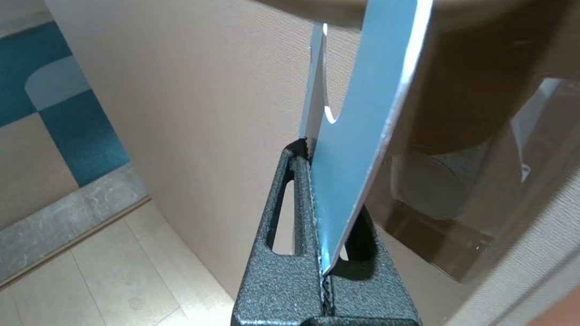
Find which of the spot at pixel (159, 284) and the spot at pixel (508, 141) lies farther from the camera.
The spot at pixel (159, 284)
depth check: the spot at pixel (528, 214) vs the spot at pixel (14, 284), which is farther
The spot at pixel (14, 284)
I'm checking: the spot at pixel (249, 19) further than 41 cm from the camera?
No
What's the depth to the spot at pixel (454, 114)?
About 12.9 cm
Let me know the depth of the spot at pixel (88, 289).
About 109.4 cm
